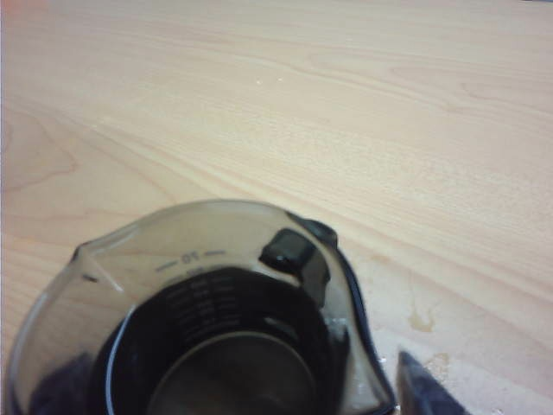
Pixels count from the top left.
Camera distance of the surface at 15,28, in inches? approximately 17.0 inches
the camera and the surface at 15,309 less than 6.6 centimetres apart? no
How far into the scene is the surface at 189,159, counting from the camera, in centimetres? approximately 21.3 centimetres
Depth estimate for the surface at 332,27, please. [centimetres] approximately 35.2 centimetres
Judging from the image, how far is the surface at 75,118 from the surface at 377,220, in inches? approximately 8.1 inches
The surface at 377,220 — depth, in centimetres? approximately 16.8 centimetres
